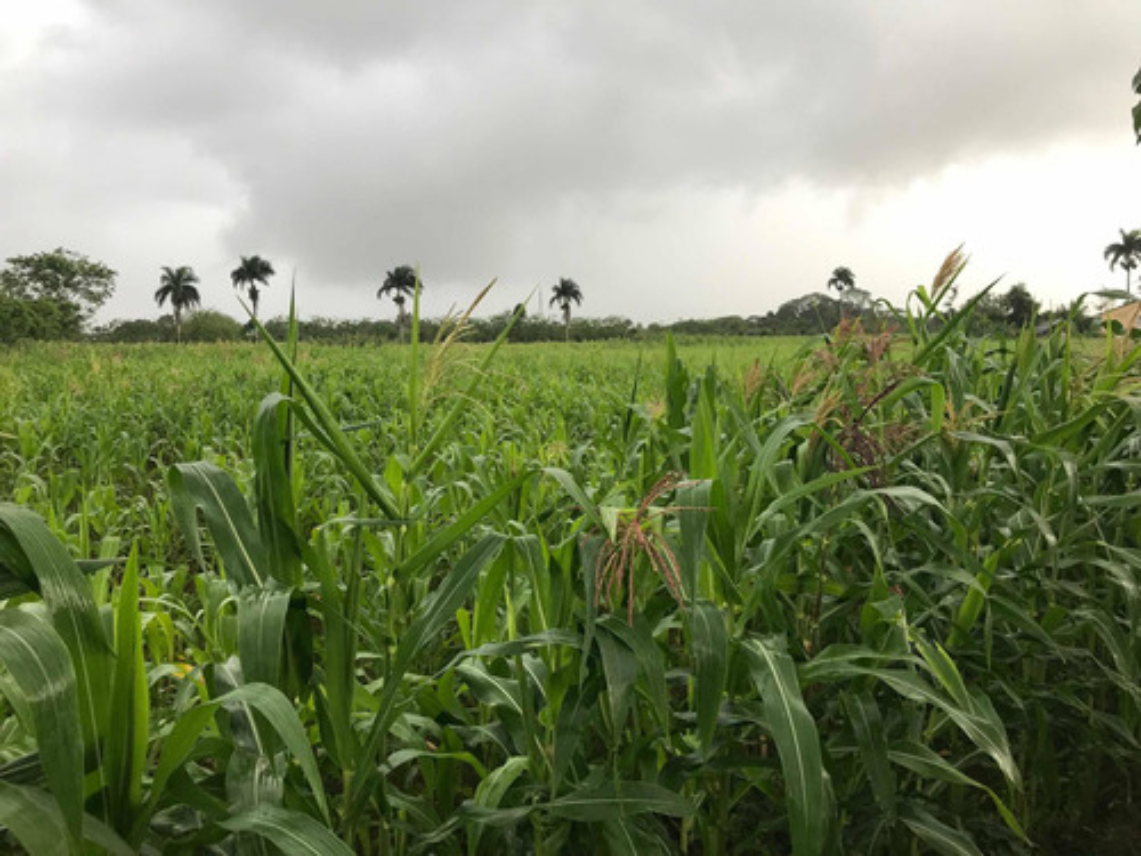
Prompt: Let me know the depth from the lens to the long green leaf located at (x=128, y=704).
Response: 1.84 m.

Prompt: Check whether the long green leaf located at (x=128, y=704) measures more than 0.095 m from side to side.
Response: No.

